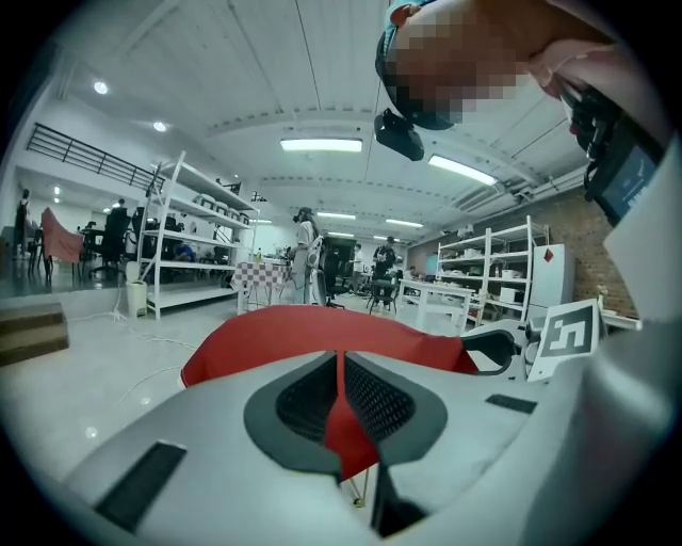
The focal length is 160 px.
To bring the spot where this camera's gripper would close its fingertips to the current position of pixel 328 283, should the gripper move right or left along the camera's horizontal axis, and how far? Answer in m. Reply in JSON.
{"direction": "left", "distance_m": 0.199}

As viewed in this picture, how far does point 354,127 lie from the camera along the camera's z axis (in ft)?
6.27

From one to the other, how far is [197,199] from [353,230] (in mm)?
4410

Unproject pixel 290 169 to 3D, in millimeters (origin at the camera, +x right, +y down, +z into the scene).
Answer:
(-1073, -2301, 3195)

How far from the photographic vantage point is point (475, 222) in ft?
12.30

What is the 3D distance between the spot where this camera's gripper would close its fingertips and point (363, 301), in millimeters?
4451

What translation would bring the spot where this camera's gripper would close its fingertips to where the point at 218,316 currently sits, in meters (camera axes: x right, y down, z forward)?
(-1.662, 0.569, 1.795)

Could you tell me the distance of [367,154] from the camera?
8.230 feet

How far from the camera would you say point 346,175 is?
331.0 cm

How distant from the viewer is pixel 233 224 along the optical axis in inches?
105.16

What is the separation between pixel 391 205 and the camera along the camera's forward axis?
426.2cm

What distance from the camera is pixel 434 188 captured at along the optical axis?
315.9cm

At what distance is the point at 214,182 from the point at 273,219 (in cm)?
323.7

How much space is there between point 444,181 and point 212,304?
16.398 feet

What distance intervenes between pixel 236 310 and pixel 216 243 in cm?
110.7

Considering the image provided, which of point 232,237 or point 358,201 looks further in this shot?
point 358,201

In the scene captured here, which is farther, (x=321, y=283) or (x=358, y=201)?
(x=358, y=201)

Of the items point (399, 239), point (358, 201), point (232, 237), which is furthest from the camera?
point (399, 239)

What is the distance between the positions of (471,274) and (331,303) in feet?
10.77

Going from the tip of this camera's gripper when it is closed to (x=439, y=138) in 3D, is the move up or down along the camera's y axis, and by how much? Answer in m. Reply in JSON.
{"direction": "up", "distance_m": 1.857}

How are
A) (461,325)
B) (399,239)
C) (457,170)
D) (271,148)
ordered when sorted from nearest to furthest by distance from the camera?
(461,325), (457,170), (271,148), (399,239)

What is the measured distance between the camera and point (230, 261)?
10.569ft

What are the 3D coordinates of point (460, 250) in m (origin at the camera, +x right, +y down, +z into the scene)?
(3.543, -0.619, 4.000)

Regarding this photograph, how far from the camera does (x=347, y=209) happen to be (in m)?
4.98

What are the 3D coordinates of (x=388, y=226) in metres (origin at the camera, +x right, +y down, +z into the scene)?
(1.645, -1.475, 5.072)

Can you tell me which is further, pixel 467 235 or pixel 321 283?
pixel 467 235

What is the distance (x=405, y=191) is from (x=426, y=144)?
160.6 cm
